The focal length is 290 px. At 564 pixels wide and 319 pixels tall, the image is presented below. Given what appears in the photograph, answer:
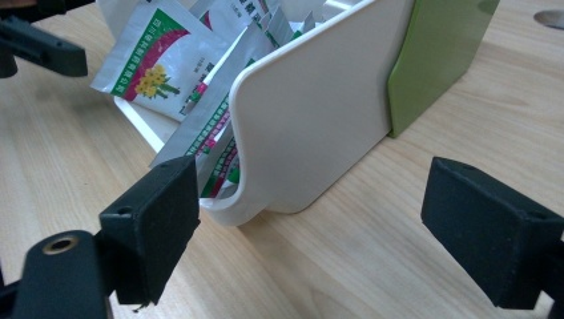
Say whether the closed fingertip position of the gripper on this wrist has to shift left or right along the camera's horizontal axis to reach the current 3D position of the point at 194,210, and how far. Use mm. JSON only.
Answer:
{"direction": "left", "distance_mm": 35}

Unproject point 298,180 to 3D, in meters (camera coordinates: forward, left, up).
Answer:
(0.152, -0.009, -0.011)

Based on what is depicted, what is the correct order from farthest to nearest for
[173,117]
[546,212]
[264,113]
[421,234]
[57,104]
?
[57,104] > [173,117] > [421,234] > [264,113] > [546,212]

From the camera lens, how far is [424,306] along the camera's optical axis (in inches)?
5.60

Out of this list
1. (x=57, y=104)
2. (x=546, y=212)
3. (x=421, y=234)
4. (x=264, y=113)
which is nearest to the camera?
(x=546, y=212)

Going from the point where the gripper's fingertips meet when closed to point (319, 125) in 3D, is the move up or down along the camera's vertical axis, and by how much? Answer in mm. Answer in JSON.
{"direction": "up", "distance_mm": 22}

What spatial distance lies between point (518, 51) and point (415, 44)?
205 millimetres

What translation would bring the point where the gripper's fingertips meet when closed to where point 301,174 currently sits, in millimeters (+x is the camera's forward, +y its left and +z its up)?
(39, -1, -2)

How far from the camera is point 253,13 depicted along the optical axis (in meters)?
0.212

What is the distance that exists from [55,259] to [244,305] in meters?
0.113

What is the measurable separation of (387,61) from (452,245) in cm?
10.0

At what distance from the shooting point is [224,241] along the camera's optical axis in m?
0.174

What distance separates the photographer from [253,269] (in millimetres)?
161

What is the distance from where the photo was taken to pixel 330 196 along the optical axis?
189 millimetres

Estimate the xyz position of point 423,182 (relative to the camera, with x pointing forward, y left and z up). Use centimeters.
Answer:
(18.9, -9.3, -1.5)

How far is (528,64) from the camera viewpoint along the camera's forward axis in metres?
0.260

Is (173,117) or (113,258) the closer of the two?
(113,258)

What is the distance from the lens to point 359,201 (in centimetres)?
18.4

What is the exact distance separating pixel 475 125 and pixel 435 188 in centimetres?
16.5

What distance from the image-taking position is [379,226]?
0.564 ft

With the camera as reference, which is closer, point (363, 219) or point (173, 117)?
point (363, 219)

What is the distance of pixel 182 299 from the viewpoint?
15.4cm

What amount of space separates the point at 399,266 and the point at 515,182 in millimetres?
99

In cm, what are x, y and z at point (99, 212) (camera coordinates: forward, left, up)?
(19.6, 12.5, -3.6)

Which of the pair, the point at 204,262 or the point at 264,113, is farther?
the point at 204,262

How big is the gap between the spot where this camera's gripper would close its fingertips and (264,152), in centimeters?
1.9

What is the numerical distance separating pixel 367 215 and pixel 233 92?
0.408ft
